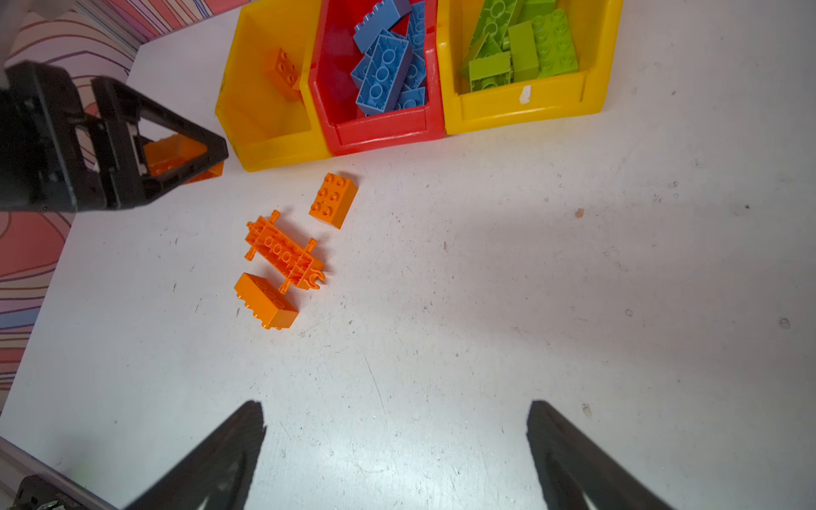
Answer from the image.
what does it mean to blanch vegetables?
Boil briefly, then chill in ice water
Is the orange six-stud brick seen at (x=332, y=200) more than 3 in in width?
Nope
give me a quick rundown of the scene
A scuffed white table has yellow and red bins along the top edge, holding toy bricks grouped by color. A few orange pieces lie loose on the table near the bins. A second black gripper reaches in from the left, and two dark fingers show at the bottom.
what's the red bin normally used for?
It's used for storing and sorting small parts or toys.
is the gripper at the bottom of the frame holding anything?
No, its jaws are open and empty.
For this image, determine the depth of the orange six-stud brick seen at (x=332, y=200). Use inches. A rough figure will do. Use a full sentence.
The orange six-stud brick seen at (x=332, y=200) is at a depth of 12 in.
